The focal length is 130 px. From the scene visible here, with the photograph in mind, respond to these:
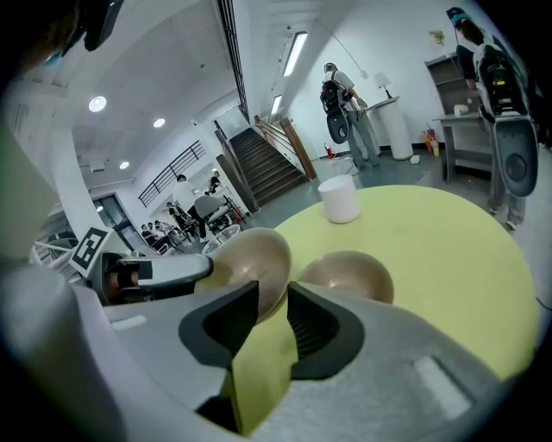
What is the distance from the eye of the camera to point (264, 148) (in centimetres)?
370.4

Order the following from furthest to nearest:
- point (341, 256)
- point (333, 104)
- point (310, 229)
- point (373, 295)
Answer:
point (333, 104) → point (310, 229) → point (341, 256) → point (373, 295)

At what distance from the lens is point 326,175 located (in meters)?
2.15

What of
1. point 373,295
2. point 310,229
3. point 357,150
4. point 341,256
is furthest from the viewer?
point 357,150

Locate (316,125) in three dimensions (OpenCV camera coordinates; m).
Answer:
(1.145, -2.477, 3.012)

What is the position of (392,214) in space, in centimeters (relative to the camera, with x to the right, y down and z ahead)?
(24.7, -0.6, 21.7)

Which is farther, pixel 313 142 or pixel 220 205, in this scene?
pixel 313 142

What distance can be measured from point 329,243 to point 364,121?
6.496 feet

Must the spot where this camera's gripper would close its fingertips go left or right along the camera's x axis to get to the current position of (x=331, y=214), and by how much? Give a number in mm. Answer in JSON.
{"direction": "right", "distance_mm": 141}

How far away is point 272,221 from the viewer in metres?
1.70

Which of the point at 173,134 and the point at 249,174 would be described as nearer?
the point at 249,174

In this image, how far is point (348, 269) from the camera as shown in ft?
0.50

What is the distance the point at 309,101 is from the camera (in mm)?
2587

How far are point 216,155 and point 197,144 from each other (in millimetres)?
4293

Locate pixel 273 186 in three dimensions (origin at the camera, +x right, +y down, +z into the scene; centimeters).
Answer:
(0.1, -65.7, 269.7)

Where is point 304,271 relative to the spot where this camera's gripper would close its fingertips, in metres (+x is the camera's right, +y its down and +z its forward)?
(0.049, 0.022, 0.063)

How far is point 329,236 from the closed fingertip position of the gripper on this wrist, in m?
0.22

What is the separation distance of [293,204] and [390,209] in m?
1.60

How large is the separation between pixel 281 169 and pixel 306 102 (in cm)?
203.6

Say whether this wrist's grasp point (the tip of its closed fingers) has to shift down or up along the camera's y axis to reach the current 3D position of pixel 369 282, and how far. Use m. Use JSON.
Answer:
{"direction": "down", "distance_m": 0.026}

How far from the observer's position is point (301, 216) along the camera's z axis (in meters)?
0.42

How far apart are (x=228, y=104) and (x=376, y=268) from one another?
7.57m

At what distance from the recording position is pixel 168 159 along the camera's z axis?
16.277 feet

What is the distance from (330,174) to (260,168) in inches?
71.82

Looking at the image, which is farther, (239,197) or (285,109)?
(285,109)

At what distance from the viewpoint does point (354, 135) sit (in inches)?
56.25

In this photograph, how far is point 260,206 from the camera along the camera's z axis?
2580 millimetres
